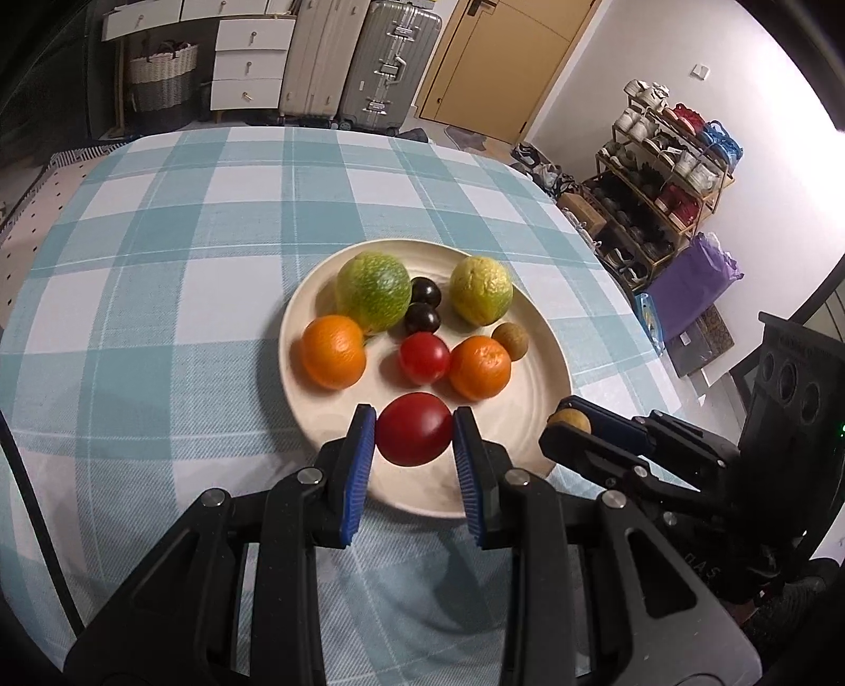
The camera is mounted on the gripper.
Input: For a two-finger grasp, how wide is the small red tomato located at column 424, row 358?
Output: 33 millimeters
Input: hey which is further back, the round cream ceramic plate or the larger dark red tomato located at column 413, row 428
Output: The round cream ceramic plate
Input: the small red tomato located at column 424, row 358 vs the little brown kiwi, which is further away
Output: The little brown kiwi
